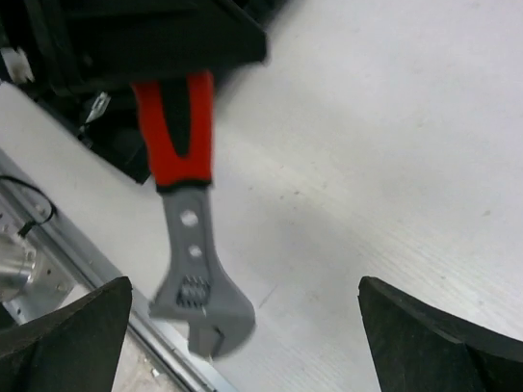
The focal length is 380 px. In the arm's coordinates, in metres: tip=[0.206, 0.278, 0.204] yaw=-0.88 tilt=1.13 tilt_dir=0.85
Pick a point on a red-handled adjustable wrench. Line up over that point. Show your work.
Red-handled adjustable wrench: at (197, 294)
Where the gripper would land: (322, 312)
Gap right in the picture ≈ -0.040 m
Gap up in the picture ≈ 0.003 m
Picture right, in the arm's axes = (cos(yaw), sin(yaw)) = (cos(-0.88), sin(-0.88)) = (0.637, -0.771)
Picture up, in the arm's axes = (-sin(yaw), cos(yaw)) = (0.771, 0.637)
Move = gap right × picture right + gap up × picture up = -0.040 × (0.637, -0.771) + 0.003 × (0.771, 0.637) = (-0.023, 0.033) m
New position = tip + move = (0.206, 0.278) + (-0.023, 0.033) = (0.183, 0.311) m
Distance to move = √((-0.023)² + 0.033²) = 0.040 m
Lined up before moving (within 0.02 m)? 0.040 ≥ 0.02, so no
